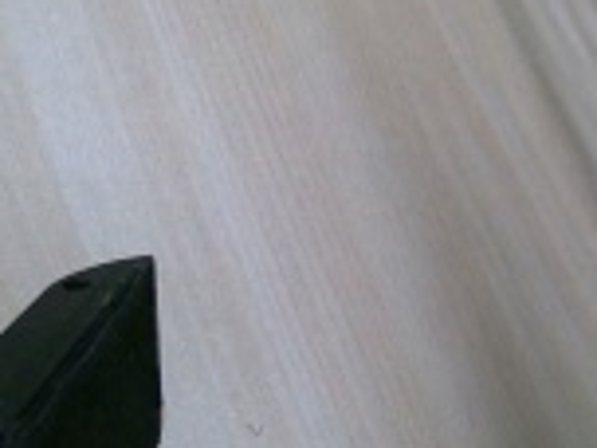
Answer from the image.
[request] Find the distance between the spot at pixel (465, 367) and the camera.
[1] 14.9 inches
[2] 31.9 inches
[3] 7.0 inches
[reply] [3] 7.0 inches
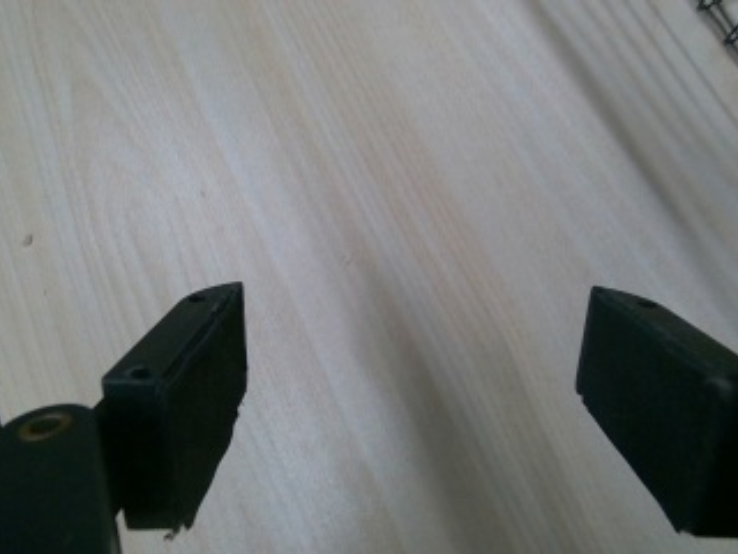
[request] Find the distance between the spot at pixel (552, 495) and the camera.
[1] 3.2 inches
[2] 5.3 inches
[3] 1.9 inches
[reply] [2] 5.3 inches
